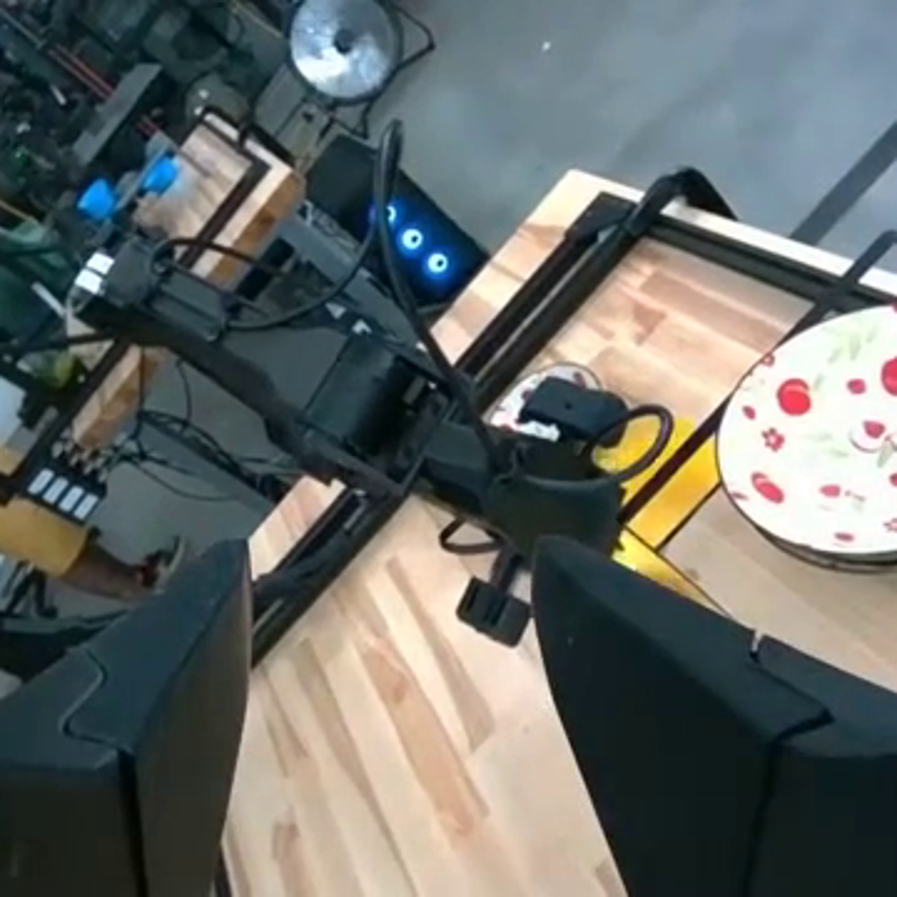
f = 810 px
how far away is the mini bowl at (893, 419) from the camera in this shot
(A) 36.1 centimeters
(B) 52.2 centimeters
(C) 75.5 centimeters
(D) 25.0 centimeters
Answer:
A
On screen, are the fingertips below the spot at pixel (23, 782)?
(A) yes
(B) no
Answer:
B
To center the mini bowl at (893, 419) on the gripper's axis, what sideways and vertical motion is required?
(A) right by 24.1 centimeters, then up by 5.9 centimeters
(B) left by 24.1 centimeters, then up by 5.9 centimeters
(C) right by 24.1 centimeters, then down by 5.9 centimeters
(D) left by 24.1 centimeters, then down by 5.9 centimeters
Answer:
C
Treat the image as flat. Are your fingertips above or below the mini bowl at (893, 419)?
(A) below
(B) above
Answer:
A
